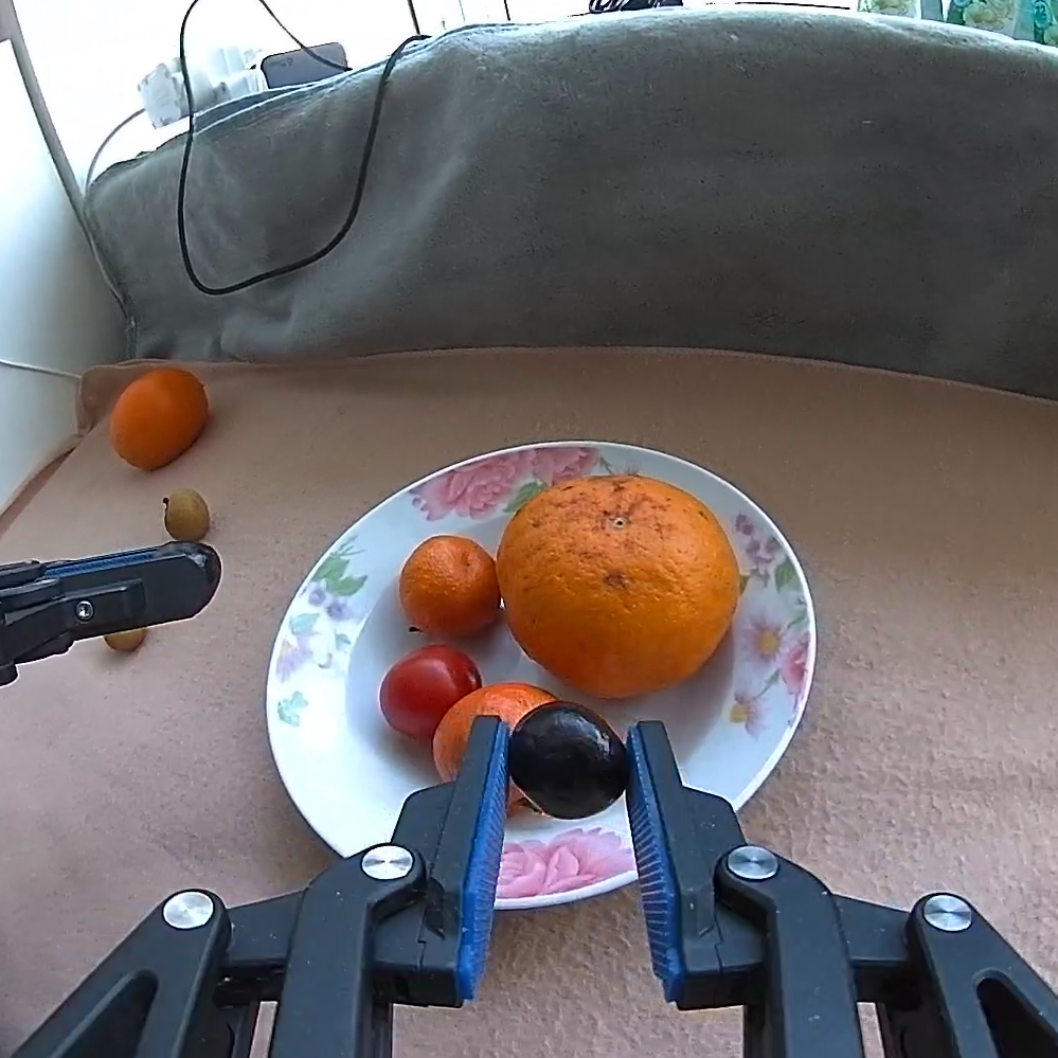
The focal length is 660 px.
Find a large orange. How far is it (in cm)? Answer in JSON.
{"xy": [616, 576], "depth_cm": 17.4}
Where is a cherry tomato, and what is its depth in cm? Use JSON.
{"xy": [428, 681], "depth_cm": 19.6}
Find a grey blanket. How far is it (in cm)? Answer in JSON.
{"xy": [886, 194], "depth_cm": 21.6}
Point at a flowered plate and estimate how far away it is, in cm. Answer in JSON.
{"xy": [345, 767], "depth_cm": 19.0}
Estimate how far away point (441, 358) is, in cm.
37.4
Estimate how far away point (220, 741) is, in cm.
22.7
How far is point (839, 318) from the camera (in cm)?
27.4
